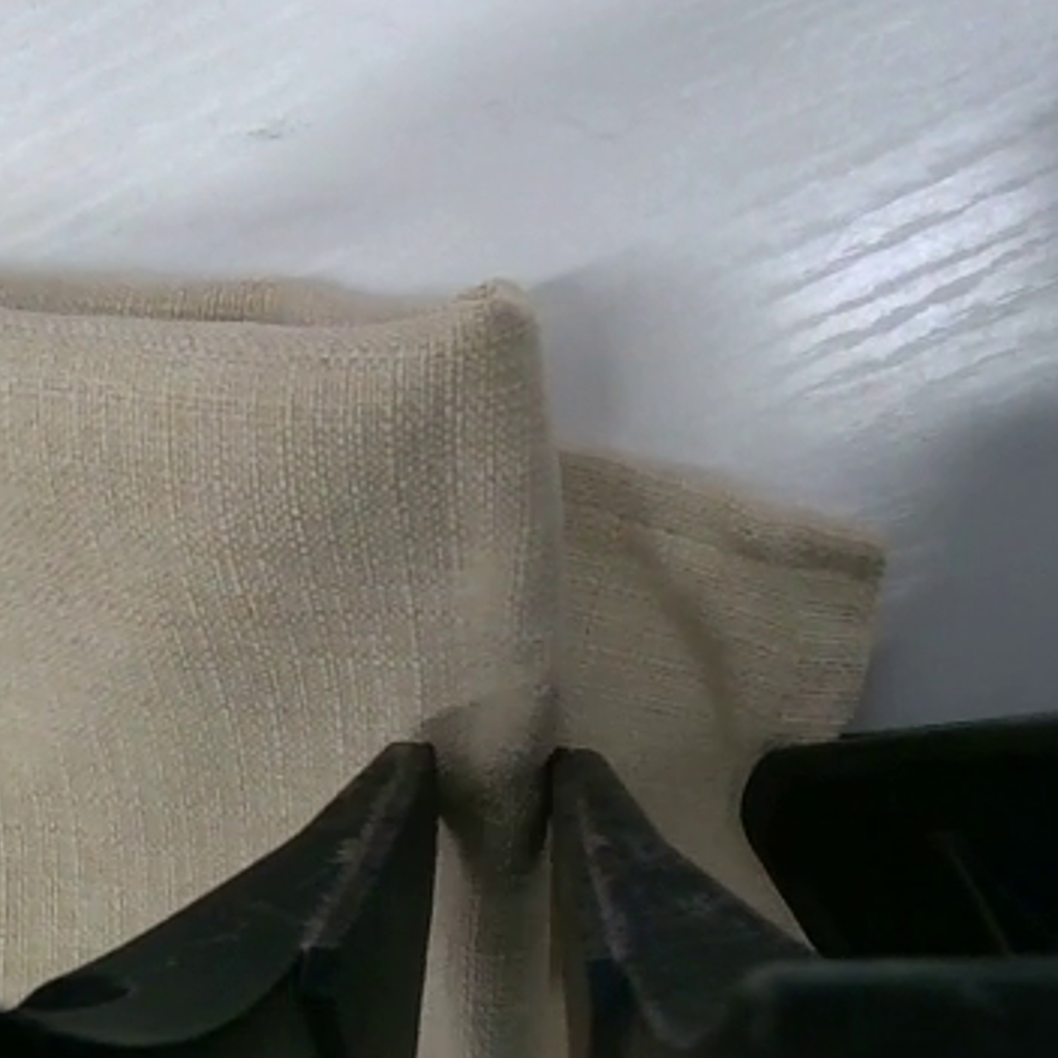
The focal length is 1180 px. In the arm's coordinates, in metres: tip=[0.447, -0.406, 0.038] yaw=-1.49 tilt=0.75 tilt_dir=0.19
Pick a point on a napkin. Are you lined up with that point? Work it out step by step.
Napkin: pixel (19, 593)
Spot straight below the gripper: (491, 767)
Offset right in the image: about -0.062 m
Offset up in the image: about 0.021 m
Image right, in the arm's axes = (cos(yaw), sin(yaw)) = (cos(-1.49), sin(-1.49)) = (0.081, -0.997)
Image up, in the arm's axes = (-sin(yaw), cos(yaw)) = (0.997, 0.081)
Move = offset right * image right + offset up * image up = -0.062 * (0.081, -0.997) + 0.021 * (0.997, 0.081) = (0.016, 0.064) m
Target = tip + move = (0.447, -0.406) + (0.016, 0.064) = (0.463, -0.342) m
Distance to move = sqrt(0.016^2 + 0.064^2) = 0.066 m
Lined up (within 0.02 m)? 0.066 >= 0.02, so no
